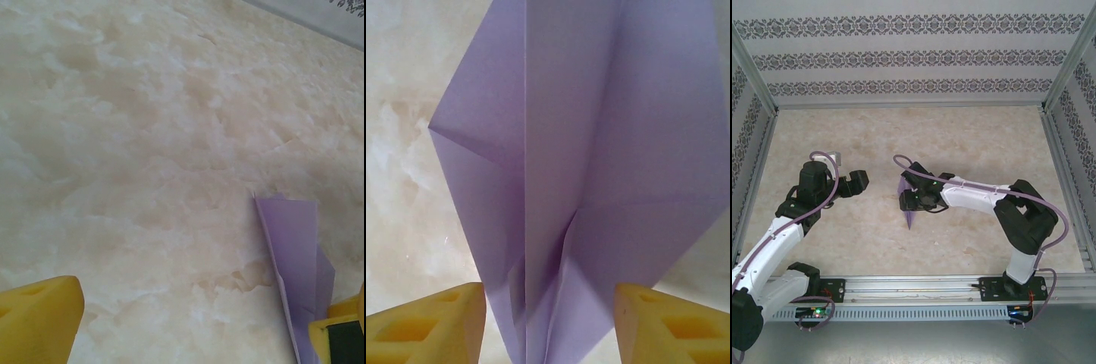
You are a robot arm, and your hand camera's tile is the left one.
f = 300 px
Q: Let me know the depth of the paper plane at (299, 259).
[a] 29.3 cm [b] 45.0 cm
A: [a]
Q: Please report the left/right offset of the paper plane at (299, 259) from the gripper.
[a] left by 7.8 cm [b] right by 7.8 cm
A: [b]
